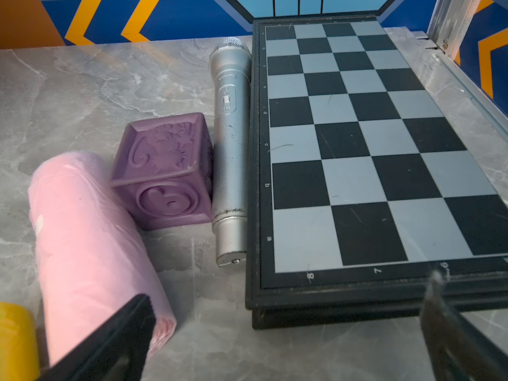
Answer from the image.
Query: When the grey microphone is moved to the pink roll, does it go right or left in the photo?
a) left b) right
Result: a
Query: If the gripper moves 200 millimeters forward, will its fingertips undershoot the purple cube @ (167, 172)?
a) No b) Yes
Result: a
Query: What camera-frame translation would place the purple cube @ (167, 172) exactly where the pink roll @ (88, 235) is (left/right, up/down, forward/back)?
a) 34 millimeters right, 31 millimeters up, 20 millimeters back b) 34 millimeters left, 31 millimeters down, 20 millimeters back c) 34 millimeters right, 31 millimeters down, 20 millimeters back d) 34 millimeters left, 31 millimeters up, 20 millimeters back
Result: b
